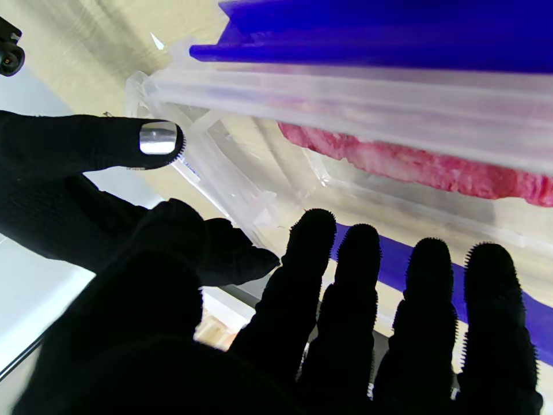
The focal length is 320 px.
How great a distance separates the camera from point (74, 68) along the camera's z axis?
37.7 centimetres

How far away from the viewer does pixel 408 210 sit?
18.4 cm

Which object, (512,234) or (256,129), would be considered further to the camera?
(256,129)

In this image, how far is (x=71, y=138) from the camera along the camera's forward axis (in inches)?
5.25

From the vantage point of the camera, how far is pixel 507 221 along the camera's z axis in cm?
14.1

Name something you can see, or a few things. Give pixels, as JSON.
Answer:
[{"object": "bacon", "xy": [442, 170]}]

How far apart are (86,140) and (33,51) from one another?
1.413 feet

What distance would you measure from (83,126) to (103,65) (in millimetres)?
223

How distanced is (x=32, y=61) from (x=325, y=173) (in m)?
0.510

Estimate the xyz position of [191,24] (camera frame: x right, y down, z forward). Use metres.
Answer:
(-0.048, -0.104, 0.183)

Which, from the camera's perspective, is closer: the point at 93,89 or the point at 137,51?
the point at 137,51

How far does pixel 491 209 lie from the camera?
14.3 centimetres

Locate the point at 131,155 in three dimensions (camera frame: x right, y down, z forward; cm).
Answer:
(-6.0, -2.2, 13.6)

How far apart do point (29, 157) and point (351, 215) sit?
0.598 ft

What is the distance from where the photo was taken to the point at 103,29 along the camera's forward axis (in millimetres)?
259

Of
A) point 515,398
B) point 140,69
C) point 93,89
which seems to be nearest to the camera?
point 515,398

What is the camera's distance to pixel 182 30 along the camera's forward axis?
0.192 m

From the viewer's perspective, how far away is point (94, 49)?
0.298 meters
